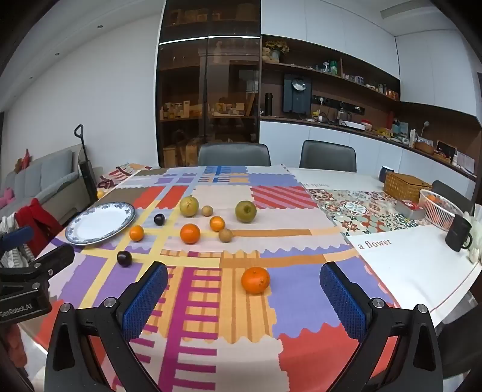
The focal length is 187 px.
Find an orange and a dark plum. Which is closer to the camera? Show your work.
Orange: at (255, 280), depth ≈ 23.8 cm
Dark plum: at (124, 258), depth ≈ 26.5 cm
Compare the depths: 23.8 < 26.5
Closer: orange
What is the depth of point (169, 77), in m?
1.197
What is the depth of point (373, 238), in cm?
36.3
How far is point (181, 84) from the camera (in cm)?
126.7
